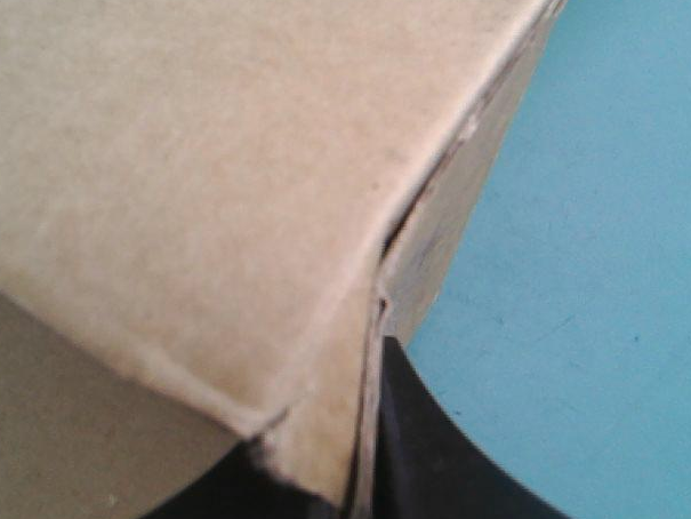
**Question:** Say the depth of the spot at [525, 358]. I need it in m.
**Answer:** Looks like 0.311 metres.

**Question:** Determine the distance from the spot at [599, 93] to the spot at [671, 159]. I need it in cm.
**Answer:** Somewhere around 5.9 centimetres.

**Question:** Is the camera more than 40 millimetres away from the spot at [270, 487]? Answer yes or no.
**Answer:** yes

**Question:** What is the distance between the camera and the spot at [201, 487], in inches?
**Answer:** I'd estimate 2.7 inches.

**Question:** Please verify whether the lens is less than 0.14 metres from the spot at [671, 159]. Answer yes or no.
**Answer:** no

